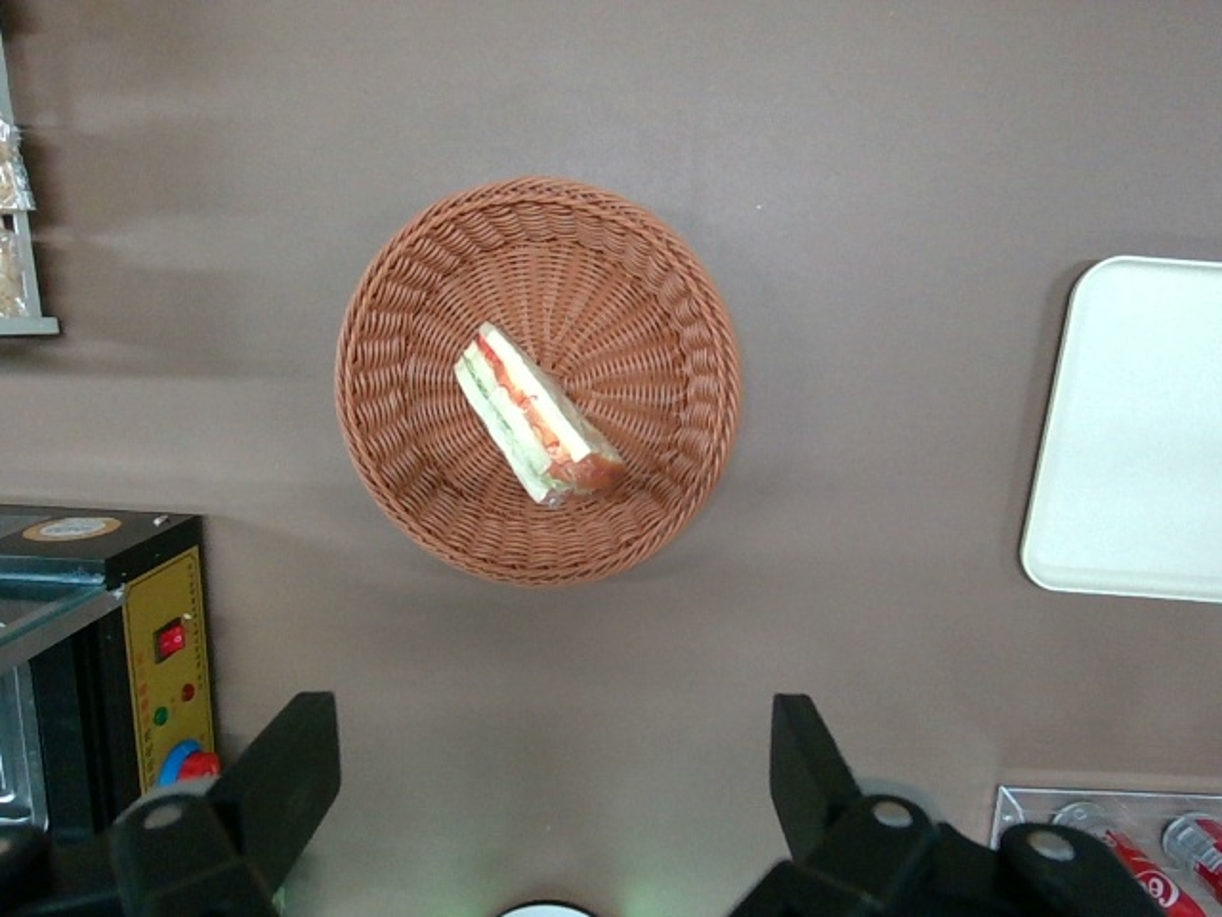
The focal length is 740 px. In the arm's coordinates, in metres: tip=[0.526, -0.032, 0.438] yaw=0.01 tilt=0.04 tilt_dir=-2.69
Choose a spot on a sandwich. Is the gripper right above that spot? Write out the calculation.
Sandwich: pixel (539, 413)
Spot straight below the gripper: (613, 449)
Offset right in the picture ≈ -0.048 m
Offset up in the picture ≈ 0.027 m
Picture right, in the arm's axes = (cos(yaw), sin(yaw)) = (cos(0.01), sin(0.01)) = (1.000, 0.010)
Picture up, in the arm's axes = (-sin(yaw), cos(yaw)) = (-0.010, 1.000)
Move = offset right × picture right + offset up × picture up = -0.048 × (1.000, 0.010) + 0.027 × (-0.010, 1.000) = (-0.048, 0.027) m
Target = tip + move = (0.526, -0.032) + (-0.048, 0.027) = (0.478, -0.005) m
Distance to move = √((-0.048)² + 0.027²) = 0.055 m
Lined up (within 0.02 m)? 0.055 ≥ 0.02, so no
